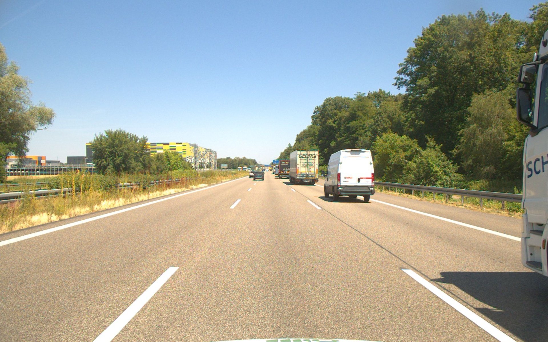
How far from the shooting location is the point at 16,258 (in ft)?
26.8

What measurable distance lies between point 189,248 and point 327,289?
397 centimetres

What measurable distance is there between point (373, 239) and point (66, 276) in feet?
21.6

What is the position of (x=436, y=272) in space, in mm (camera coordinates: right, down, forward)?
(2488, 1561, 7255)

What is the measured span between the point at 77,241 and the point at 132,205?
10674mm

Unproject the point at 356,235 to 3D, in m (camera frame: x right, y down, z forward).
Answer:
(1.92, 1.59, 11.33)

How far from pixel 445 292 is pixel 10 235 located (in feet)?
32.7

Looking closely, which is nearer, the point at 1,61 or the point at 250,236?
the point at 250,236

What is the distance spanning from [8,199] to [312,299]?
12176 mm

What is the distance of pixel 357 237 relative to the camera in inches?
438

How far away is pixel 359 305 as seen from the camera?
17.9 feet

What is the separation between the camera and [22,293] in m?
5.89

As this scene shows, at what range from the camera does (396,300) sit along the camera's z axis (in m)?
5.74

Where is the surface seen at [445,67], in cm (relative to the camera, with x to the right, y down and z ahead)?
(2782, -1603, 7692)

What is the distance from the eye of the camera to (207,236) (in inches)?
434

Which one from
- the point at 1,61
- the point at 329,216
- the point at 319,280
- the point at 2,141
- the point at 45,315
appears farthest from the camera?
the point at 2,141

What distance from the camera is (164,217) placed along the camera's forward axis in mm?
15530

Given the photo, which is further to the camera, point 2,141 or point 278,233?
point 2,141

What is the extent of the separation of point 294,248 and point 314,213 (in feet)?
26.5

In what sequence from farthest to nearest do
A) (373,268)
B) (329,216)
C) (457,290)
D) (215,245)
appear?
(329,216)
(215,245)
(373,268)
(457,290)

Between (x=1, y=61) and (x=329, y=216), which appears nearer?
(x=329, y=216)

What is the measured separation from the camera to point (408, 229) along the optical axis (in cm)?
1285

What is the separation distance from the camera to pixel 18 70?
56723 millimetres
